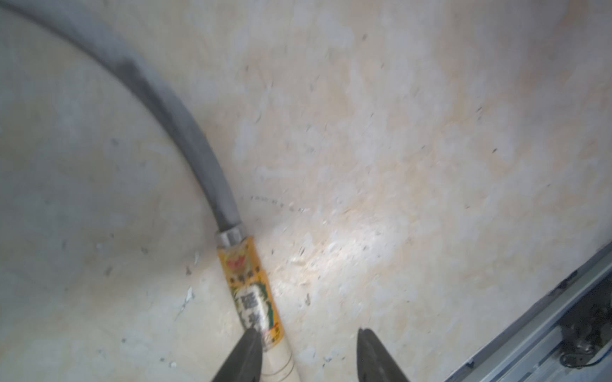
Pixel [474, 228] vs pixel [145, 93]: is the first one nearer the camera? (Y/N) N.
Distance between pixel [377, 237] and the table near [432, 144] please
Roughly is fine. 8 cm.
How far is it from pixel [348, 314] over to pixel [471, 21]? Roughly is fine. 22 cm.
I'd like the distance from the camera to pixel [348, 314]. Roughly is fine. 17 cm.
